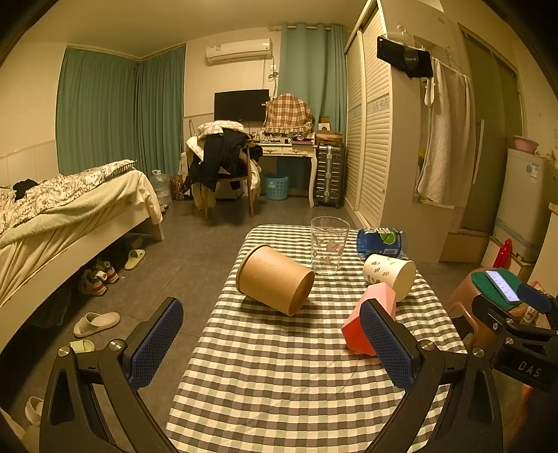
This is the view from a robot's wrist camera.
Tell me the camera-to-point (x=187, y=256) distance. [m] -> 1.40 metres
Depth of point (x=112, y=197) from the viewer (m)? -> 0.96 metres
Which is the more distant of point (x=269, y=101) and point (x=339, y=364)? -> point (x=269, y=101)
